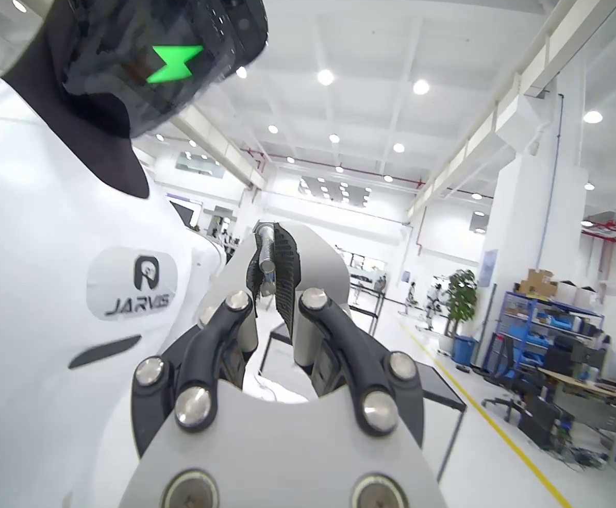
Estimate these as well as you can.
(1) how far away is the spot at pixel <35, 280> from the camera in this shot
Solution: 5.7 in
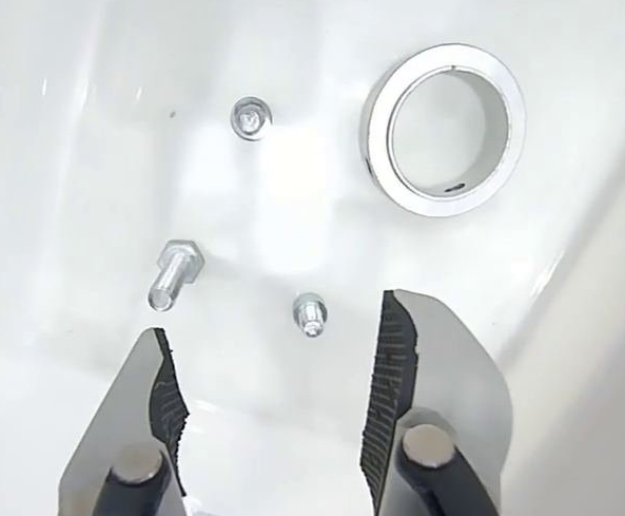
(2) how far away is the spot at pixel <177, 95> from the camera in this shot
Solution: 6.5 in
